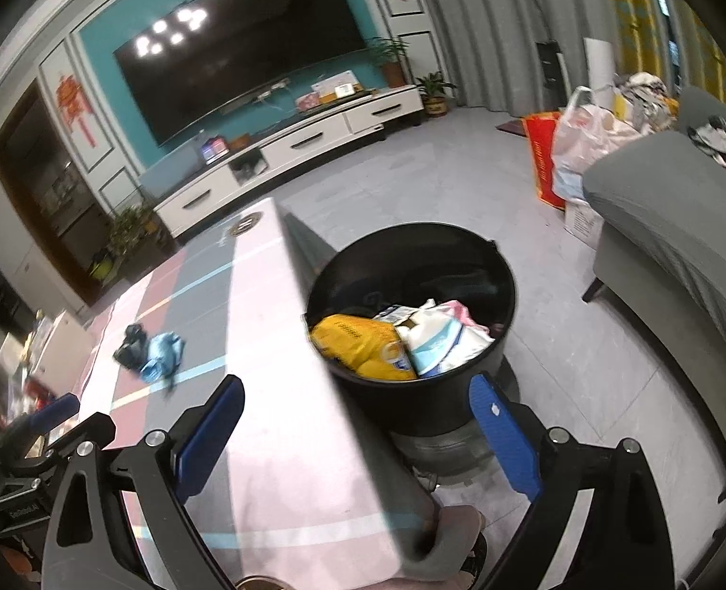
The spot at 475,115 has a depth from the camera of 1.90 m.
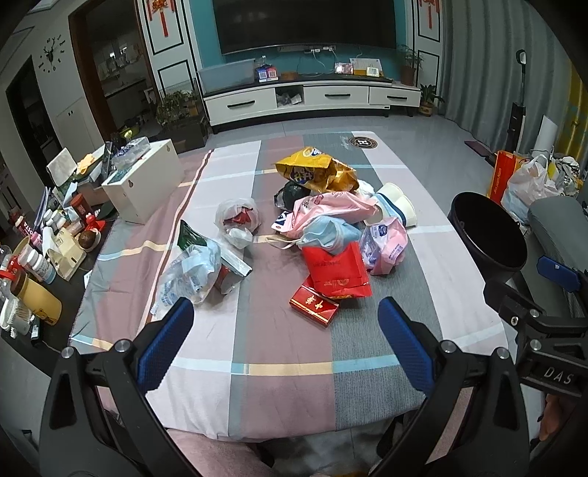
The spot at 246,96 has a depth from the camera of 1.61 m.
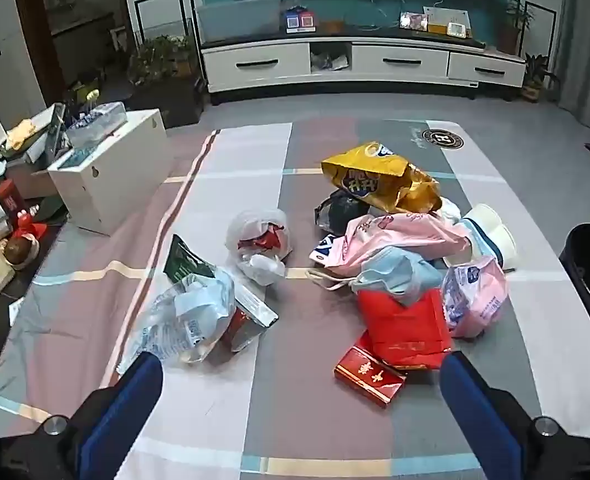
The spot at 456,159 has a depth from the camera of 0.54 m.
